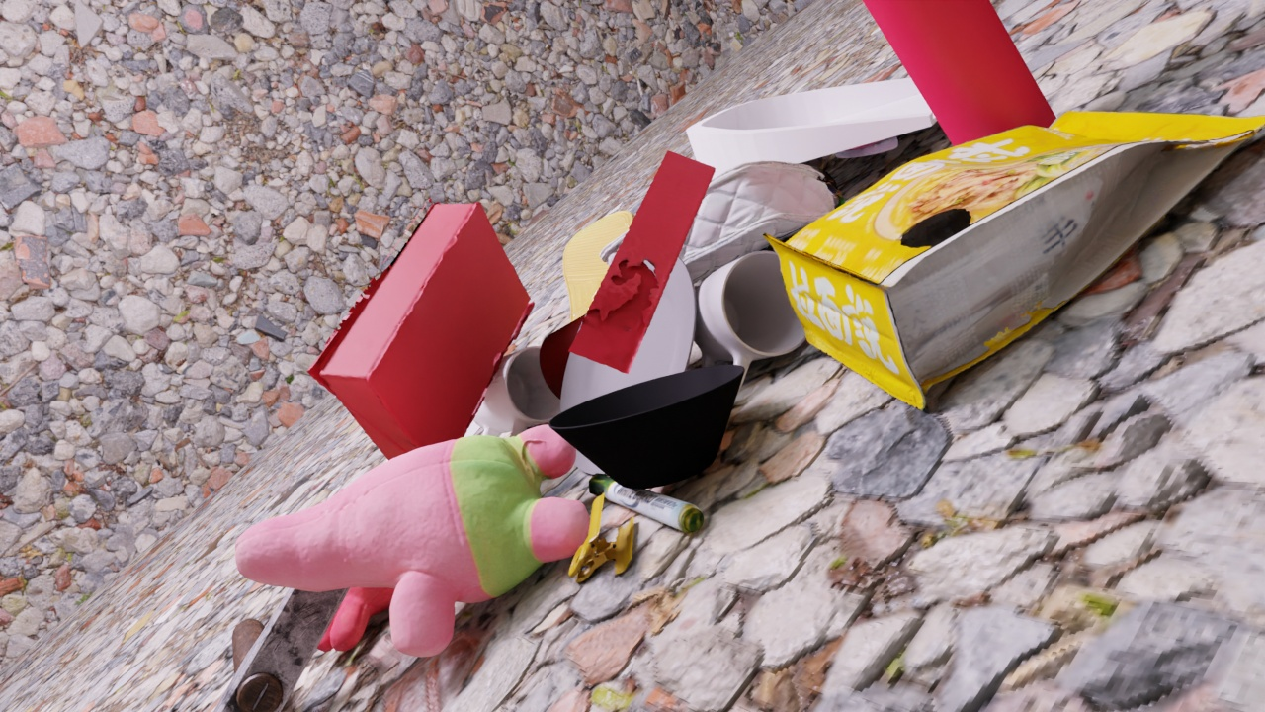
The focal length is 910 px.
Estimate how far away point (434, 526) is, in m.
0.558
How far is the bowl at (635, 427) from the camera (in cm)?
55.6
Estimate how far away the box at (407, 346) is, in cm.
88.0
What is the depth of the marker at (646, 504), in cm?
56.0
